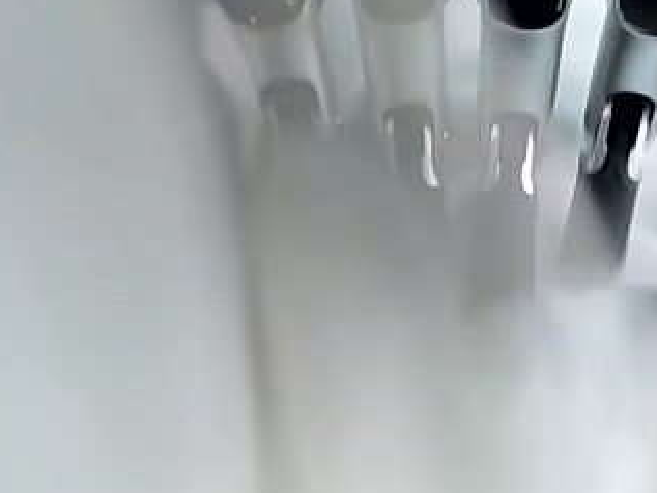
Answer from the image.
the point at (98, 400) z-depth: 15.2 cm
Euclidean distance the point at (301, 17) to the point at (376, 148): 4.2 cm
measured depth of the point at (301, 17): 16.9 cm
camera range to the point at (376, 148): 19.3 cm
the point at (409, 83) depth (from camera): 18.7 cm
